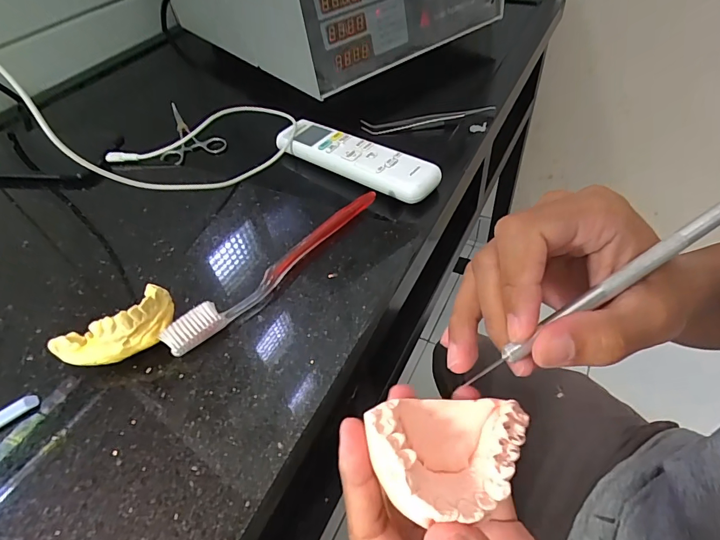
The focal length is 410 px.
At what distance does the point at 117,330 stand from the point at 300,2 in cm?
34.3

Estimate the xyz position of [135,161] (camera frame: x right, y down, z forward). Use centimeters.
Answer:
(-22.2, -10.7, 42.4)

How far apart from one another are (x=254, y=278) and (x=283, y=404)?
0.332 feet

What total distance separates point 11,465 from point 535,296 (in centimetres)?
27.9

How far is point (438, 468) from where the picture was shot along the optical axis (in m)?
0.17

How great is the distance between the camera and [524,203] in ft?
3.66

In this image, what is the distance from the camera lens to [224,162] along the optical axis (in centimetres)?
46.8

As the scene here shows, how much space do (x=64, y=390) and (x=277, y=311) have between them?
0.434 feet

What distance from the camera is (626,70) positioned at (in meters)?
0.94

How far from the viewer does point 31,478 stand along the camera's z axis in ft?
0.72

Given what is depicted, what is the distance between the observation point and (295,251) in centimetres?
30.6

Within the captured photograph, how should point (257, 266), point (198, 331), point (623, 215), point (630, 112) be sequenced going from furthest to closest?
1. point (630, 112)
2. point (257, 266)
3. point (198, 331)
4. point (623, 215)

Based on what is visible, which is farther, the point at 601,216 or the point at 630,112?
the point at 630,112

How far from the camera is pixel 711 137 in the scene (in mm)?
1040

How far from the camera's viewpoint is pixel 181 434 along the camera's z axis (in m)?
0.23

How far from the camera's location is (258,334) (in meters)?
0.27

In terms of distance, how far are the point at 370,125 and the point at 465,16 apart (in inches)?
9.20

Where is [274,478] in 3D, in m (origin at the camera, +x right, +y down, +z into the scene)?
(-0.043, 0.105, 0.208)

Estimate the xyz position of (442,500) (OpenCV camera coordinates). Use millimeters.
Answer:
(30, 84, 147)

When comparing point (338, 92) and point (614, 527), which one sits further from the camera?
point (338, 92)

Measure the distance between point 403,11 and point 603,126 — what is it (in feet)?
2.56

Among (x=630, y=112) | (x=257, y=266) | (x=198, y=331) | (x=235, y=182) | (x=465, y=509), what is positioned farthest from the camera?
(x=630, y=112)

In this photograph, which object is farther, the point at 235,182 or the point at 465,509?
the point at 235,182
